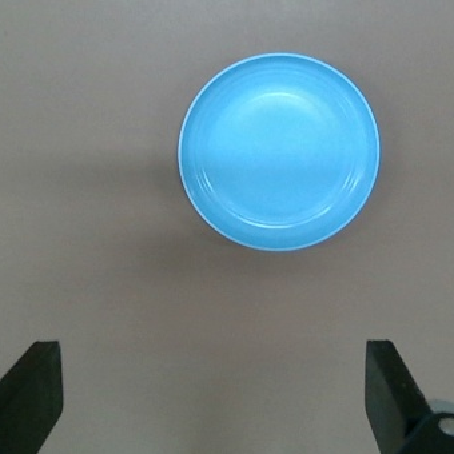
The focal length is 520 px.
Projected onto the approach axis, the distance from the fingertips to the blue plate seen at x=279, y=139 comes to 36.4 cm.
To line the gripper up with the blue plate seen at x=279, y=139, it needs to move 4.2 cm to the right.
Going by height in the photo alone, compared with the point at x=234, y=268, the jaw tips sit lower.
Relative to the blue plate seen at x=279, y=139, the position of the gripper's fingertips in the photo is lower.
